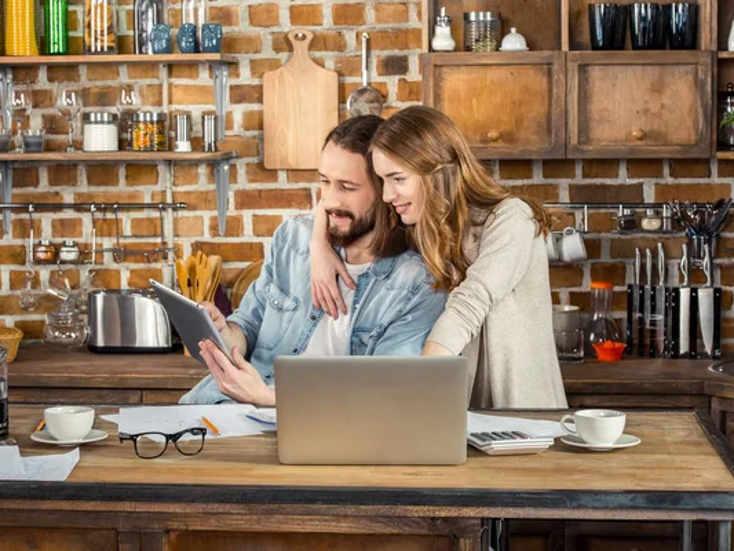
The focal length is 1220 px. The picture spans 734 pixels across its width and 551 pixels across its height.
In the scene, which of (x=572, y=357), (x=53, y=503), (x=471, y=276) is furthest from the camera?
(x=572, y=357)

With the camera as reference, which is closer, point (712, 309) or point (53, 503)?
point (53, 503)

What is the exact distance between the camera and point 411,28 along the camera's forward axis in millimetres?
4177

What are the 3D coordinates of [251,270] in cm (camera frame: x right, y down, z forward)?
(-40, -2, 425)

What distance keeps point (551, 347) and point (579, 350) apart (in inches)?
40.0

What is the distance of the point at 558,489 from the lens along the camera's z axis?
1.99 metres

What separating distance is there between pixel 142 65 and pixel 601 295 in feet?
5.82

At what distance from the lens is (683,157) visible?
13.1 feet

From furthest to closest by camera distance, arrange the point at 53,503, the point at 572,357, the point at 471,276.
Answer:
the point at 572,357 → the point at 471,276 → the point at 53,503

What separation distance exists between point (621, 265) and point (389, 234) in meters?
1.51

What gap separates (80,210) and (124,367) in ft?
2.55

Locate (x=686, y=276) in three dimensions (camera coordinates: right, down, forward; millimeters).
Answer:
(1076, 2, 4108)

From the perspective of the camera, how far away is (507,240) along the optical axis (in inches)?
109

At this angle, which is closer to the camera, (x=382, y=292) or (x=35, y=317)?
(x=382, y=292)

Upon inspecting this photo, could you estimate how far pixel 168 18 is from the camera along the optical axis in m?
4.22

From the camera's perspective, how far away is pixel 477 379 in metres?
2.88

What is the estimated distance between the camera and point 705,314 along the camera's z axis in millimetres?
3989

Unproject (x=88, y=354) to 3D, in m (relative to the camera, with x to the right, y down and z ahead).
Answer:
(-0.94, 0.27, 4.08)

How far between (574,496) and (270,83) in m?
2.53

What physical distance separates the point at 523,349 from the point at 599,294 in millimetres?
1338

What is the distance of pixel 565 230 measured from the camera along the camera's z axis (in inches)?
163

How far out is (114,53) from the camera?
13.6 feet

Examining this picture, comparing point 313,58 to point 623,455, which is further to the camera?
point 313,58
